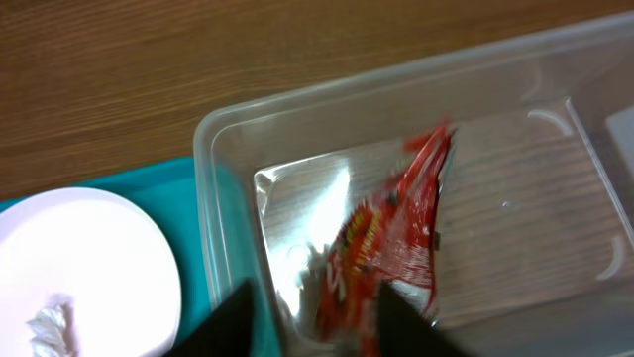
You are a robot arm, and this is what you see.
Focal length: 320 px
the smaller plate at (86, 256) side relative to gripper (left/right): left
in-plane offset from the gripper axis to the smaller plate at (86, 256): left: 19 centimetres, down: 10 centimetres
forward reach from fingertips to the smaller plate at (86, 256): 14 centimetres
